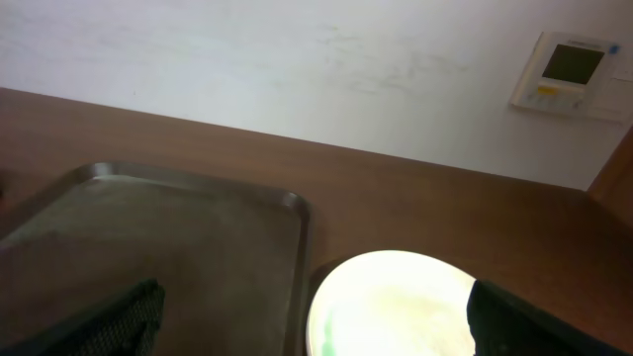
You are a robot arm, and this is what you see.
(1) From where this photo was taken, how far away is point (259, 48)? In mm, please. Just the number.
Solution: 562
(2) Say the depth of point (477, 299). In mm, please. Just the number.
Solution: 90
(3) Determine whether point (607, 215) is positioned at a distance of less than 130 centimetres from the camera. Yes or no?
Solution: yes
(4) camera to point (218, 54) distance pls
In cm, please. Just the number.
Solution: 56.8
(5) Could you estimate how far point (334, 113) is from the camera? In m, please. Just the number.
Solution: 0.608
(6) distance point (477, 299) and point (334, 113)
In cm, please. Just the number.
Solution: 54.1
